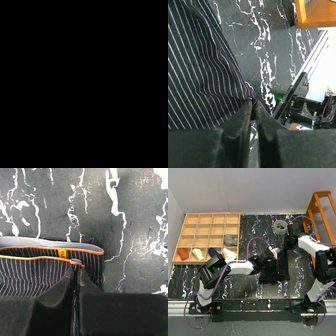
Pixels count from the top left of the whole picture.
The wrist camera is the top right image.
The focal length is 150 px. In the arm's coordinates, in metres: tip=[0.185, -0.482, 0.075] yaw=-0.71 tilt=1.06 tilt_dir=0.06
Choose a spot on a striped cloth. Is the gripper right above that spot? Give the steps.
Striped cloth: at (172, 70)
Spot straight below the gripper: (227, 96)
Error right in the image ≈ -0.047 m
Error up in the image ≈ 0.033 m
Image right, in the arm's axes = (cos(yaw), sin(yaw)) = (cos(-0.71), sin(-0.71)) = (0.758, -0.652)
Image up, in the arm's axes = (-sin(yaw), cos(yaw)) = (0.652, 0.758)
Move = error right × image right + error up × image up = -0.047 × (0.758, -0.652) + 0.033 × (0.652, 0.758) = (-0.014, 0.056) m
Goal = tip + move = (0.185, -0.482) + (-0.014, 0.056) = (0.171, -0.426) m
Distance to move = √((-0.014)² + 0.056²) = 0.058 m
Lined up (within 0.02 m)? 0.058 ≥ 0.02, so no
